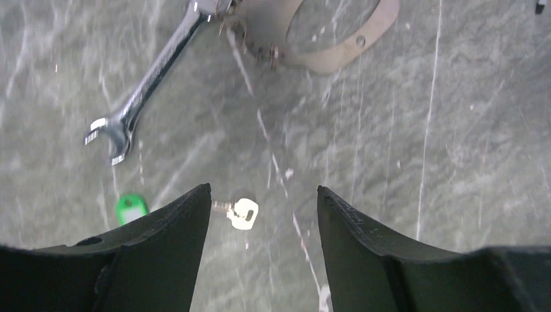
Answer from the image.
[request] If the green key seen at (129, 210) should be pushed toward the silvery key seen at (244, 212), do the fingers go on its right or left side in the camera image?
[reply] left
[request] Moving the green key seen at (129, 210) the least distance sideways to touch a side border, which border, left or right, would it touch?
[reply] left
